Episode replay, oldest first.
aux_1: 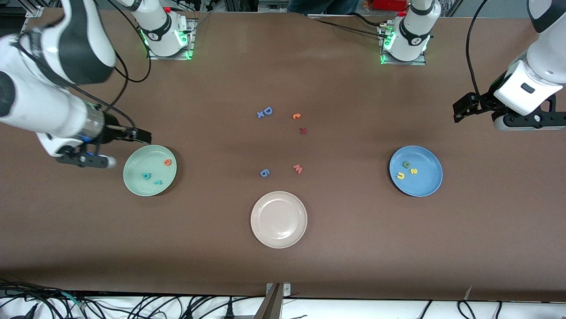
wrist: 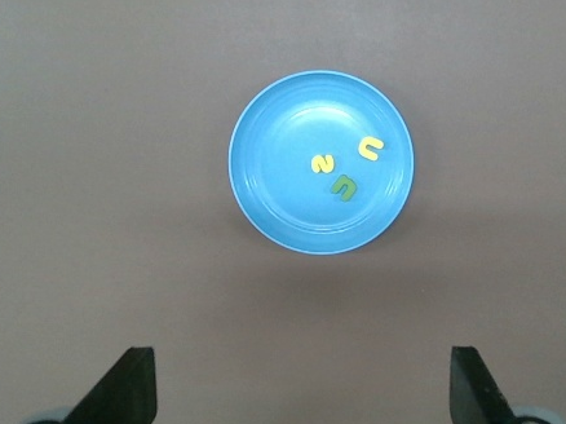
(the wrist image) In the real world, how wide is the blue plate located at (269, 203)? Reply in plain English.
I'd say 19.8 centimetres.
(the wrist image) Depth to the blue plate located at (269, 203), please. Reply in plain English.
55.3 centimetres.
